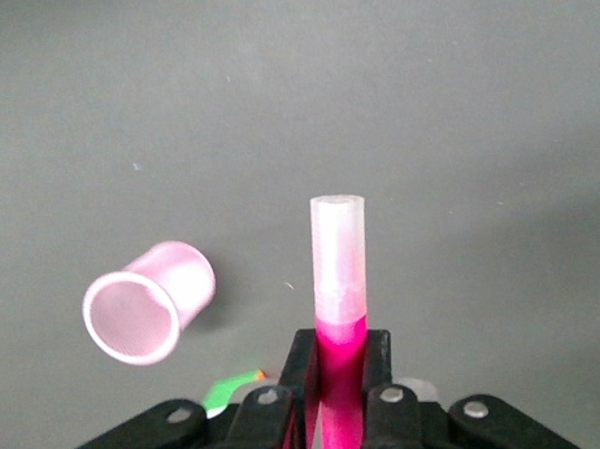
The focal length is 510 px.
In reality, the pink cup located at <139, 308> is 8.8 centimetres wide.
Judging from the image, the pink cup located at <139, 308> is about 12.5 centimetres long.
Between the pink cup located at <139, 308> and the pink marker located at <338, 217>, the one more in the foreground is the pink marker.
